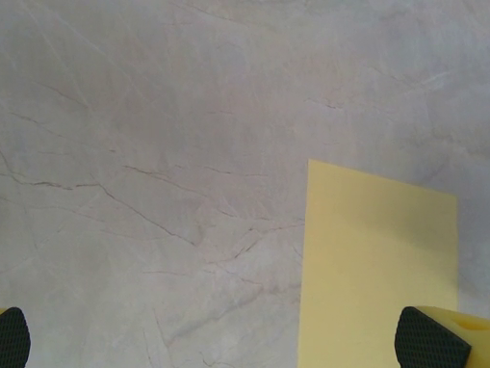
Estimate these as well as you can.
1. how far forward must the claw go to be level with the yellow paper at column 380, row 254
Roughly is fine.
16 centimetres
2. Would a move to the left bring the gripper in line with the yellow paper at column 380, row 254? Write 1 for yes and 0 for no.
0
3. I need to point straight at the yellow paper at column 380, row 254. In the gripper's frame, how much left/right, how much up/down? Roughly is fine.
right 13 centimetres / down 10 centimetres
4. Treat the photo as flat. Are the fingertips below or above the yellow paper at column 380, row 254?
below
